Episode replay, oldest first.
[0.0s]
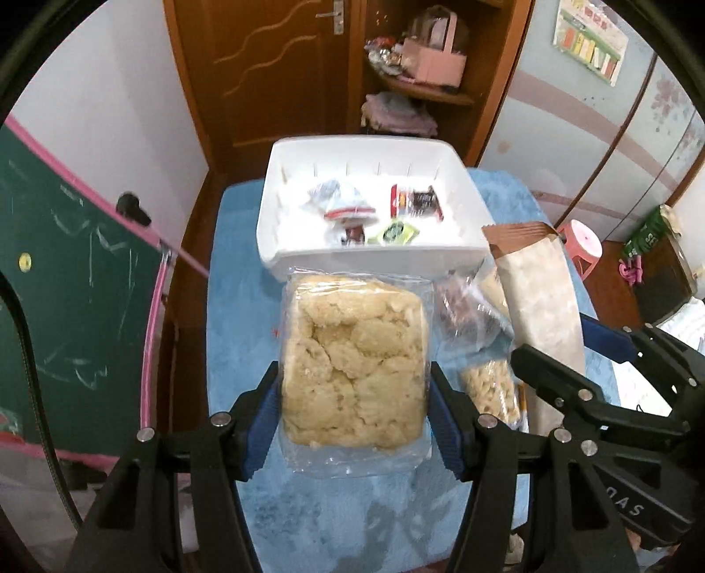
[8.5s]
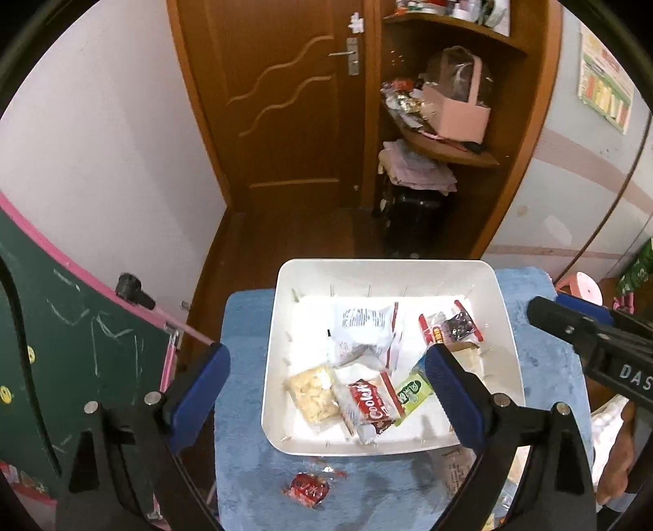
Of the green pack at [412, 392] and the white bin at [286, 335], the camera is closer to the green pack.
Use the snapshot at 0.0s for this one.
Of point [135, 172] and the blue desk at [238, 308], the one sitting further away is point [135, 172].
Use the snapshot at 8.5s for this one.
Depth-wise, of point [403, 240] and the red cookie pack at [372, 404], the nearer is the red cookie pack at [372, 404].
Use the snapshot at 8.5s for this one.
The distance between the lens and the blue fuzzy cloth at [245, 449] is 274 mm.
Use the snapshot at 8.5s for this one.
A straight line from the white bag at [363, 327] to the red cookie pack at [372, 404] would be 99 mm long.
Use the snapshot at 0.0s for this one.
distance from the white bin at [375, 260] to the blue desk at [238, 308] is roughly 195 mm
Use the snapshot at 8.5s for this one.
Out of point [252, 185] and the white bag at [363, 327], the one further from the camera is point [252, 185].
